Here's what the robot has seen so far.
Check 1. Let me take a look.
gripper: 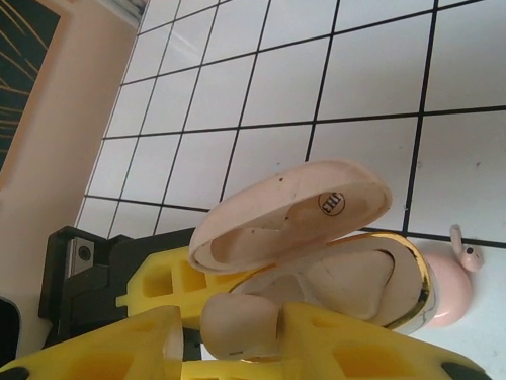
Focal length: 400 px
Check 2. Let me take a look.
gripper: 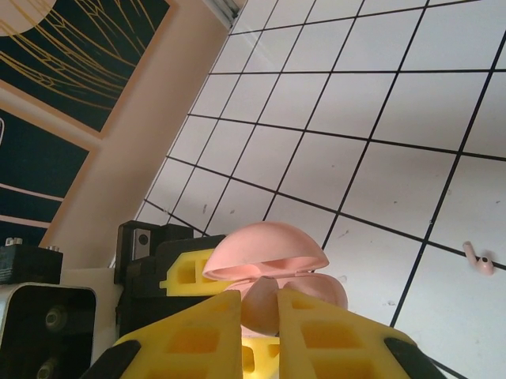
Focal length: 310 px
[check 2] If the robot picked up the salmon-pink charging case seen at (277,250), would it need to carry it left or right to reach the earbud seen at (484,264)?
Right.
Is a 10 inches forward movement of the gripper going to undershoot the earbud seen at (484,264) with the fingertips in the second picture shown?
No.
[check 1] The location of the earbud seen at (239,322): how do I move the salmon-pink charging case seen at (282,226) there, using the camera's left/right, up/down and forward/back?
Left 0.4 inches; down 0.8 inches; back 0.4 inches.
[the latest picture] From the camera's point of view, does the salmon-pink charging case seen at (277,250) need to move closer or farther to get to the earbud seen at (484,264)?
Farther.
